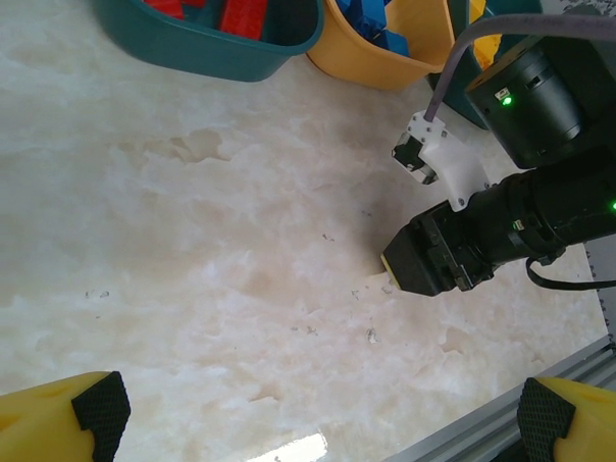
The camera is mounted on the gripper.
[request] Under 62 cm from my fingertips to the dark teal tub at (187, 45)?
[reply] yes
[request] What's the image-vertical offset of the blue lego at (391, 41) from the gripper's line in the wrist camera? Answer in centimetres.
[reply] 8.3 up
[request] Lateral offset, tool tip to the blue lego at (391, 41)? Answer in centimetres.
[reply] 6.9 right
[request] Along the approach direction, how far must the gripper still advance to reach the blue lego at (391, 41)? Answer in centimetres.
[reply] 38.6
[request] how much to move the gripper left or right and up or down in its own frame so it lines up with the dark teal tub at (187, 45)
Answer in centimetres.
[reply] 9.1 left, 7.7 up
